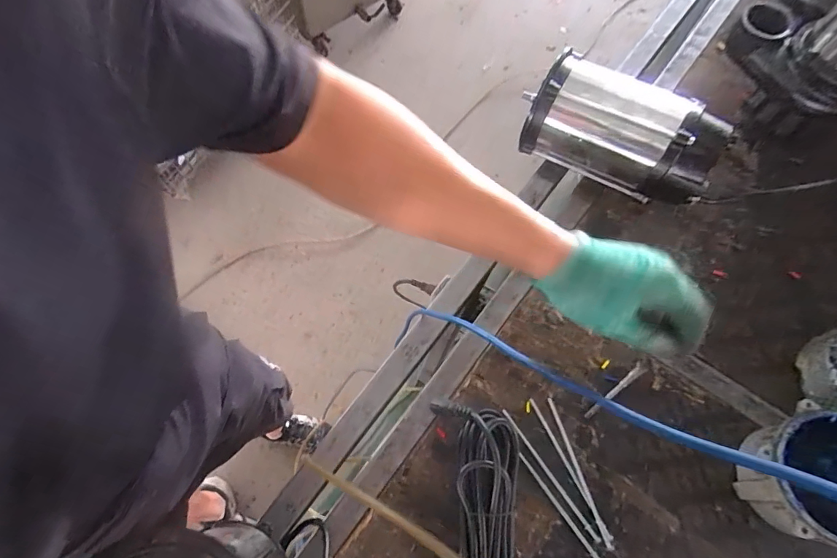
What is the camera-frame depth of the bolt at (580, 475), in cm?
54.2
